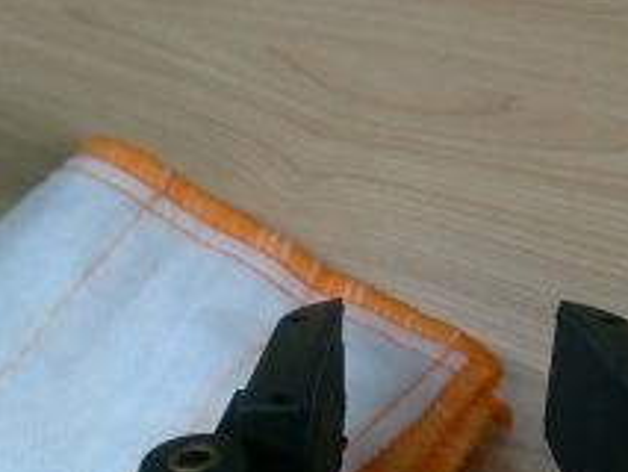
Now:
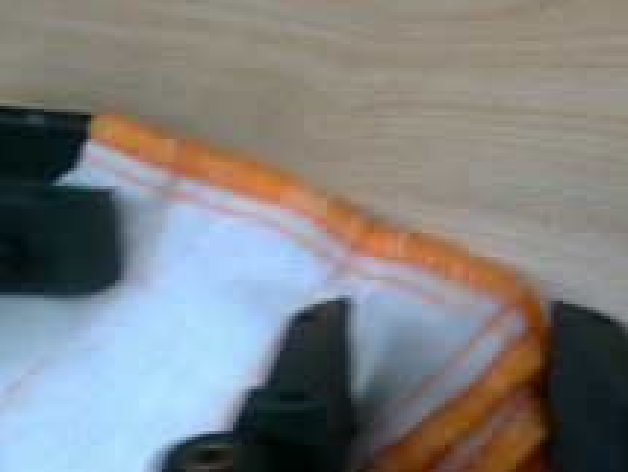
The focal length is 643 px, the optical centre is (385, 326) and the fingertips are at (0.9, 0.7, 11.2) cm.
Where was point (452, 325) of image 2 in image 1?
[405, 363]
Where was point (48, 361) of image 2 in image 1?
[20, 367]
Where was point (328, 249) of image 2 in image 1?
[289, 288]
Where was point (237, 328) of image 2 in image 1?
[207, 351]
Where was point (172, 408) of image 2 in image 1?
[146, 418]
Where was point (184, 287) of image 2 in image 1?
[158, 307]
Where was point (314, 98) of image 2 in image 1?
[275, 158]
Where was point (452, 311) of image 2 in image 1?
[404, 351]
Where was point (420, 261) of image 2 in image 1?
[375, 307]
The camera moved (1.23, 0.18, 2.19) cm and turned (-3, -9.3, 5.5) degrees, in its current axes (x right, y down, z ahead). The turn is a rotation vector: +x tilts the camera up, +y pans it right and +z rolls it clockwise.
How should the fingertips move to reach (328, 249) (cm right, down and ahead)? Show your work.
Match in image 1: (289, 288)
Lens distortion: small
Without the rotation = (289, 288) rotated by (3, 9.3, -5.5) degrees = (389, 259)
Disparity in x = 389 - 328 = 61 px
Pixels from centre = 389 - 385 = 4 px
Depth = (focal length * move right - pixels from centre * move ahead) / disparity = (643 * 1.23 - 4 * 2.19) / 61 = (790.89 - 8.76) / 61 = 782.13 / 61 = 12.8 cm
Right of the camera = (x - centre x) * depth / focal length = (328 - 385) * 12.8 / 643 = -1.1 cm
Down from the camera = (y - centre y) * depth / focal length = (249 - 326) * 12.8 / 643 = -1.5 cm
Offset = (right, down, depth) - fingertips = (-1.1, -1.5, 12.8) - (0.9, 0.7, 11.2) = (-2.0, -2.2, 1.6) cm
Between the fingers? no
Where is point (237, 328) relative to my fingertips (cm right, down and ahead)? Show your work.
Match in image 1: (207, 351)
Lens distortion: small
Without the rotation = (207, 351) rotated by (3, 9.3, -5.5) degrees = (317, 329)
Disparity in x = 317 - 237 = 80 px
Pixels from centre = 317 - 385 = -68 px
Depth = (focal length * move right - pixels from centre * move ahead) / disparity = (643 * 1.23 - (-68) * 2.19) / 80 = (790.89 - (-148.92)) / 80 = 939.81 / 80 = 11.7 cm
Right of the camera = (x - centre x) * depth / focal length = (237 - 385) * 11.7 / 643 = -2.7 cm
Down from the camera = (y - centre y) * depth / focal length = (328 - 326) * 11.7 / 643 = 0.0 cm
Offset = (right, down, depth) - fingertips = (-2.7, 0.0, 11.7) - (0.9, 0.7, 11.2) = (-3.6, -0.7, 0.5) cm
Between the fingers? maybe
